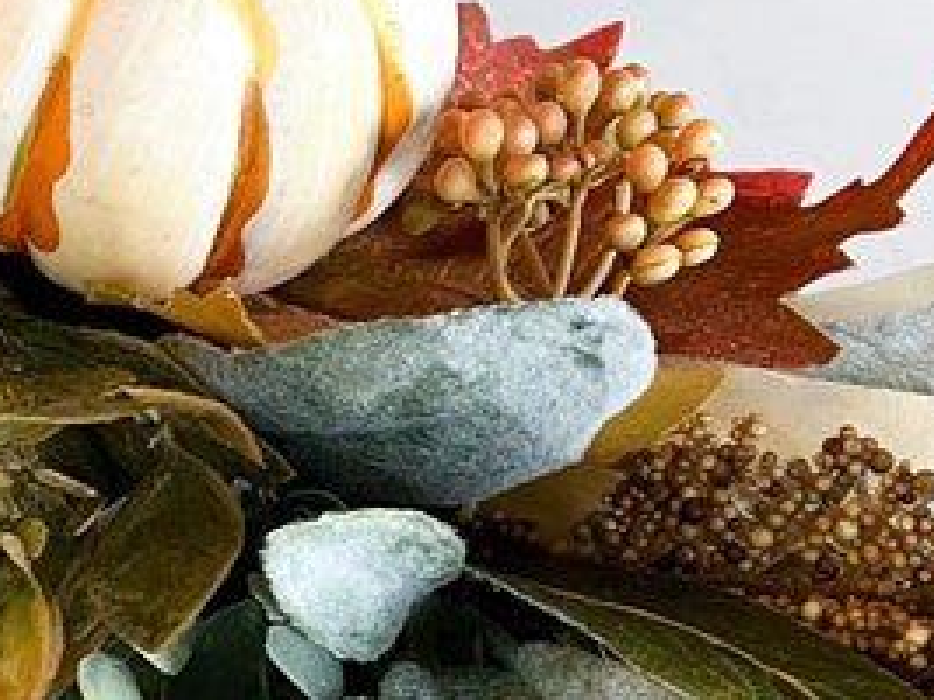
Set the gripper width for the brown berry cluster seen at (578,183): how wide is it?

About 4.2 cm across.

depth from camera for the small white pumpkin seen at (145,8)

That's 58.2 cm.

How far is the brown berry cluster seen at (578,183) from where the picture was taken?

Estimated at 59.9 cm.

